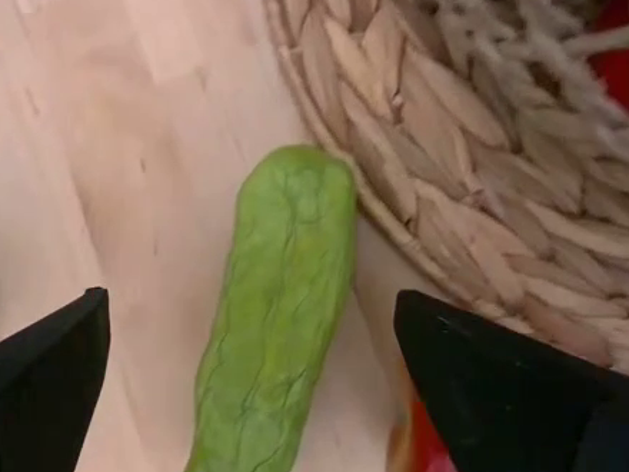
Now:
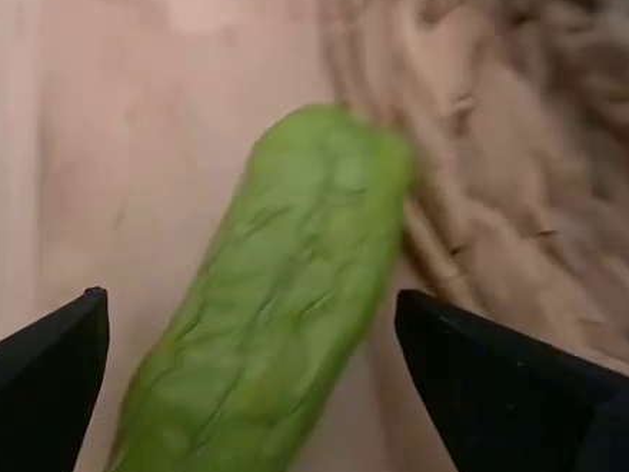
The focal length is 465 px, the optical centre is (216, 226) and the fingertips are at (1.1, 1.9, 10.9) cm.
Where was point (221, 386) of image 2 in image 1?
[253, 369]
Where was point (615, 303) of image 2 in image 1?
[532, 235]
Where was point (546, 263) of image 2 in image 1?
[475, 217]
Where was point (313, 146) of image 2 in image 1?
[278, 194]
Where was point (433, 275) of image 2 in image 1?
[396, 242]
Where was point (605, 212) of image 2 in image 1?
[518, 164]
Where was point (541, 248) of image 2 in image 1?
[469, 205]
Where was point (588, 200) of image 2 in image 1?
[504, 157]
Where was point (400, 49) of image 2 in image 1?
[338, 61]
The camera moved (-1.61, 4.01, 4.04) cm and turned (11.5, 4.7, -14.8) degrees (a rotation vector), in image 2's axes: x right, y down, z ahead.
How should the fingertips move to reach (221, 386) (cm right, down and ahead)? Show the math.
Same point in image 1: (253, 369)
Lens distortion: small
Without the rotation = (253, 369) rotated by (-11.5, -4.7, 14.8) degrees = (163, 479)
Disparity in y = 479 − 386 = 93 px
Pixels from centre = 479 − 226 = 253 px
Depth = (focal length × move down − pixels from centre × move ahead) ÷ disparity = (465 × 4.01 − 253 × 4.04) ÷ 93 = (1864.65 − 1022.12) ÷ 93 = 842.53 ÷ 93 = 9.1 cm
Right of the camera = (x − centre x) × depth ÷ focal length = (221 − 216) × 9.1 ÷ 465 = 0.1 cm
Down from the camera = (y − centre y) × depth ÷ focal length = (386 − 226) × 9.1 ÷ 465 = 3.1 cm
From the fingertips = (right, down, depth) − fingertips = (0.1, 3.1, 9.1) − (1.1, 1.9, 10.9) = (-1.0, 1.2, -1.8) cm
Is that point where the fingertips would close? yes
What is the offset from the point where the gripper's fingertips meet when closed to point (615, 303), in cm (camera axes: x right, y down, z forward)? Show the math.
Same point in image 1: (532, 235)
Lens distortion: small
Without the rotation = (532, 235) rotated by (-11.5, -4.7, 14.8) degrees = (466, 402)
Disparity in x = 466 − 615 = -149 px
Pixels from centre = 466 − 216 = 250 px
Depth = (focal length × move right − pixels from centre × move ahead) ÷ disparity = (465 × (-1.61) − 250 × 4.04) ÷ (-149) = (-748.65 − 1010) ÷ (-149) = -1758.65 ÷ (-149) = 11.8 cm
Right of the camera ≈ 10.3 cm
Down from the camera ≈ 2.0 cm
From the fingertips = (right, down, depth) − fingertips = (10.3, 2.0, 11.8) − (1.1, 1.9, 10.9) = (9.2, 0.1, 0.9) cm
Is that point where the fingertips would close? no
